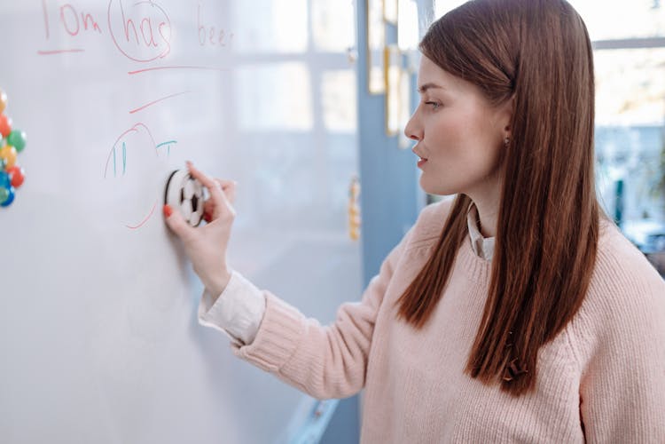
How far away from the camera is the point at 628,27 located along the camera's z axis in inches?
142

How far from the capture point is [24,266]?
1.77 feet

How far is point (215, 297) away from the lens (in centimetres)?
87

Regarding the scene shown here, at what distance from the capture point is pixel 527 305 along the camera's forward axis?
2.89 feet

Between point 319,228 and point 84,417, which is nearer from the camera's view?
point 84,417

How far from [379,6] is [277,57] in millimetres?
1278

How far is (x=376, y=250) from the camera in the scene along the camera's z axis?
257 cm

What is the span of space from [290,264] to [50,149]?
0.71 metres

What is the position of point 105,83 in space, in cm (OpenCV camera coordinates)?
(-24, -15, 63)

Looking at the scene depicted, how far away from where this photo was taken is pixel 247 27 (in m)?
0.96

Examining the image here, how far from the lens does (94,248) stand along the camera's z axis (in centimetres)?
63

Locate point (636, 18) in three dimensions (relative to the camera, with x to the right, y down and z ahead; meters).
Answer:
(1.83, -1.23, 3.57)

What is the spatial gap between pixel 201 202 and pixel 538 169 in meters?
0.49

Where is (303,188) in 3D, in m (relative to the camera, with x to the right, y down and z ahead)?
(-0.06, -0.07, 1.29)

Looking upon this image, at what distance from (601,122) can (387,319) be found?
3.35 m

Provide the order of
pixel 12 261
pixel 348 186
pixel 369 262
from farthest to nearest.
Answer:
pixel 369 262 > pixel 348 186 > pixel 12 261

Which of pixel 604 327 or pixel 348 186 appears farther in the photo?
pixel 348 186

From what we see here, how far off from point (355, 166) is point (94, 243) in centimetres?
125

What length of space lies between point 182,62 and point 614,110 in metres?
3.89

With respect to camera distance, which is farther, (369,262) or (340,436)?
(369,262)

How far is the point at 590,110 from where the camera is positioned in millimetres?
876

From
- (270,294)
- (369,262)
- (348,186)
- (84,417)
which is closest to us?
(84,417)

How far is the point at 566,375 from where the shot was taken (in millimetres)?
828
